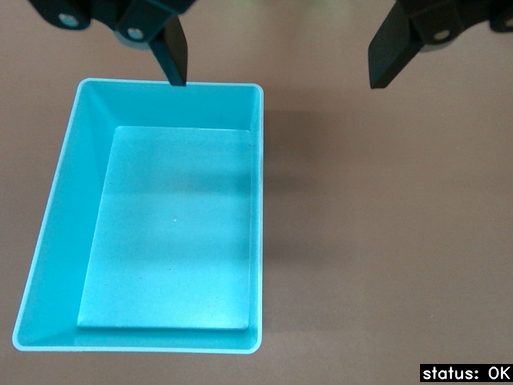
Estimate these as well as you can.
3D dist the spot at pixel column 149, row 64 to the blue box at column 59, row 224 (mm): 313
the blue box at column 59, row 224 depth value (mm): 358
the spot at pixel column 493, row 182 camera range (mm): 482
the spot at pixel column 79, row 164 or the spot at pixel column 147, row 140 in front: spot at pixel column 79, row 164
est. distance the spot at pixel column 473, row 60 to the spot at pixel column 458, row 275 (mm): 400
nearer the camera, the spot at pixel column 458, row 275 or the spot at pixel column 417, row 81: spot at pixel column 458, row 275
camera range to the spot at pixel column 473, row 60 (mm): 565
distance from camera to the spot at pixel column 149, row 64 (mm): 532
